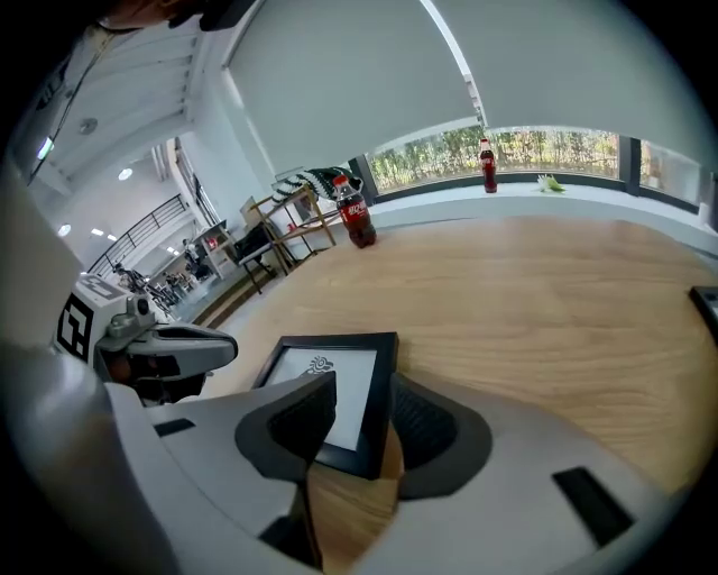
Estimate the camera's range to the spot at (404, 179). approx. 111.2 cm
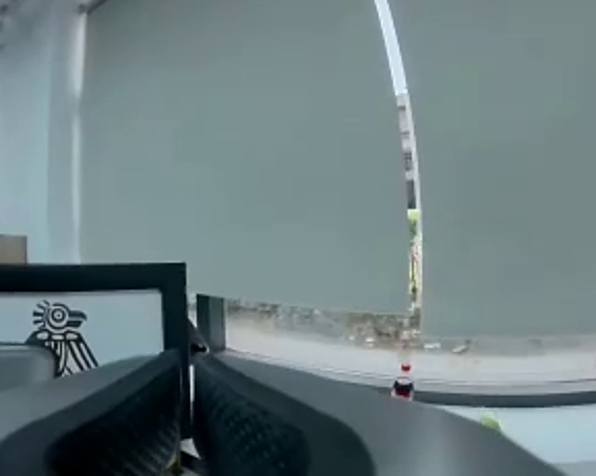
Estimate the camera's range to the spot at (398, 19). approx. 102.7 cm
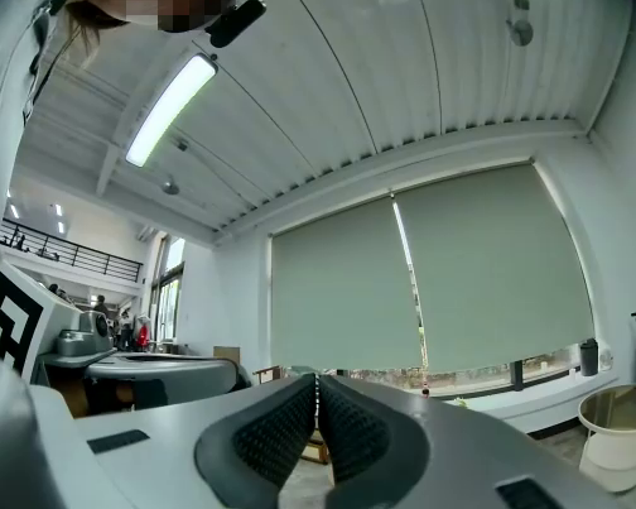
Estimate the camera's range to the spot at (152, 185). approx. 205.7 cm
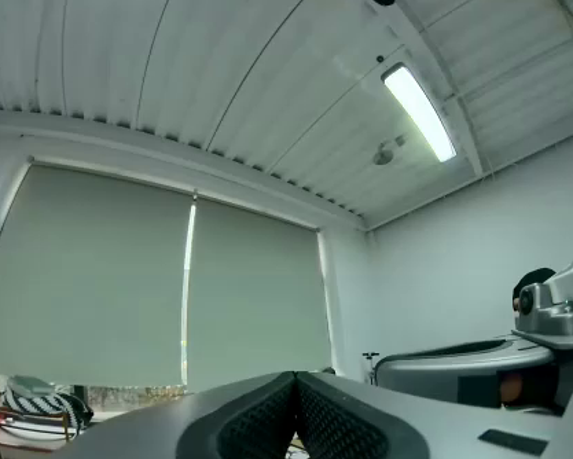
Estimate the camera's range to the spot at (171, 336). approx. 152.3 cm
